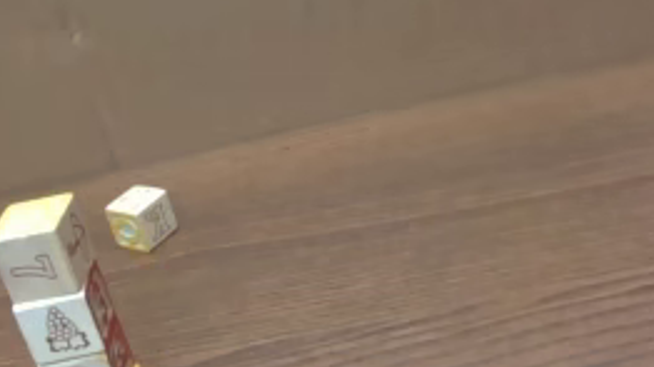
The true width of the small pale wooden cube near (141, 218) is 4.2 cm.
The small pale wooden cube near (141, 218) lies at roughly 51.1 cm from the camera.
